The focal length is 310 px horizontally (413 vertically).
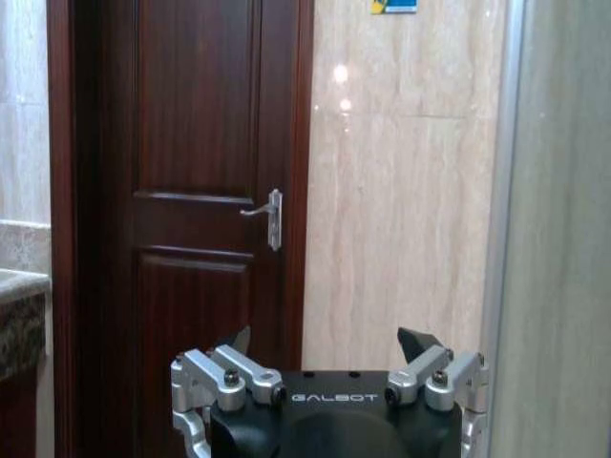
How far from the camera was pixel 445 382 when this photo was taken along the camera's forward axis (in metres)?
0.117

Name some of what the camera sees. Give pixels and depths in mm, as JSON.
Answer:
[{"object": "marble wall", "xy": [401, 191], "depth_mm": 850}]

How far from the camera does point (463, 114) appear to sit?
0.824 m

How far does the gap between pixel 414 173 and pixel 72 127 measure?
1031mm

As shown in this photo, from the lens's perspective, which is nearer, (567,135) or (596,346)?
(596,346)

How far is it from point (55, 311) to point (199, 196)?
52.6 cm

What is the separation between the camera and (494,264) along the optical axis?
81.3cm

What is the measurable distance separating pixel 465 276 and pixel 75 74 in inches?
48.69

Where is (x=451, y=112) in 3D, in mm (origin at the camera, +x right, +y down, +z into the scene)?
(386, -243, 827)

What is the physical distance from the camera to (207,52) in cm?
99.8

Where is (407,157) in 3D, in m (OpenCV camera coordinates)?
(0.273, -0.154, 0.845)

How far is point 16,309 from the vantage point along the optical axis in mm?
905

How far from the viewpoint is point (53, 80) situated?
0.941m

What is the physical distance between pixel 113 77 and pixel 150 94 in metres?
0.140

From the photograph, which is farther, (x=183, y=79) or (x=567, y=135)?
(x=183, y=79)

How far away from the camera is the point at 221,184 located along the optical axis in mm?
1019

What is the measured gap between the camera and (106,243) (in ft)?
3.533

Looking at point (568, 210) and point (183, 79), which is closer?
point (568, 210)
